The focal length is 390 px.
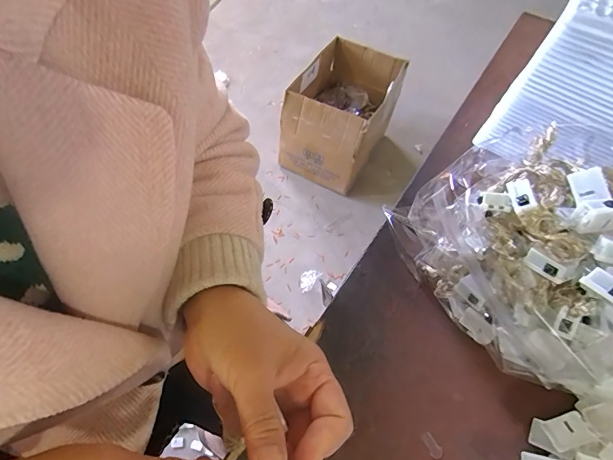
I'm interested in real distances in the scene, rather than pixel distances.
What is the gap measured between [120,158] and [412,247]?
0.927 feet

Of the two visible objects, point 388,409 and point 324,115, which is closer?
point 388,409

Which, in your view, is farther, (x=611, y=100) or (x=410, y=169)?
(x=410, y=169)

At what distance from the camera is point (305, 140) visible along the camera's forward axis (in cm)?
121.1

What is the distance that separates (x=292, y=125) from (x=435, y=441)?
103.5 centimetres

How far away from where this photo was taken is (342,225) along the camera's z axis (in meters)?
1.30

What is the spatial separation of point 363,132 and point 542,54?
28.64 inches

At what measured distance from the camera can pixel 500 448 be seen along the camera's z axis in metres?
0.30

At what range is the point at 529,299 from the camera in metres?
0.28

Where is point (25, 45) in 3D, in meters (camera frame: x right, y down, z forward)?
(-0.114, -0.074, 0.147)

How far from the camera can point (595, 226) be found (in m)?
0.27

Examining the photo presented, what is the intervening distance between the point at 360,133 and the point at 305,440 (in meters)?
1.01

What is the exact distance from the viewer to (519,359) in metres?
0.30

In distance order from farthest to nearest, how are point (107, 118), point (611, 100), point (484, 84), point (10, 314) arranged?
point (484, 84) → point (611, 100) → point (107, 118) → point (10, 314)

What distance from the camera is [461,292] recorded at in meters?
0.33

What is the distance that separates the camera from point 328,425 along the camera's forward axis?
213mm

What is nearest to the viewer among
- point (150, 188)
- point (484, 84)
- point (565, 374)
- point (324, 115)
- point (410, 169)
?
point (150, 188)

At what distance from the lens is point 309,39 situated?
1787mm

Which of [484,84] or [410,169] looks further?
[410,169]

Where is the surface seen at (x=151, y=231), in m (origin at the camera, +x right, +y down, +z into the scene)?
(-0.097, 0.001, 0.232)

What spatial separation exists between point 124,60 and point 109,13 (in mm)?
23

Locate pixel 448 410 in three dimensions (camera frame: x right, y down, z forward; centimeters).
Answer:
(11.1, 14.2, 31.3)

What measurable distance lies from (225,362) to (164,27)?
0.19 m
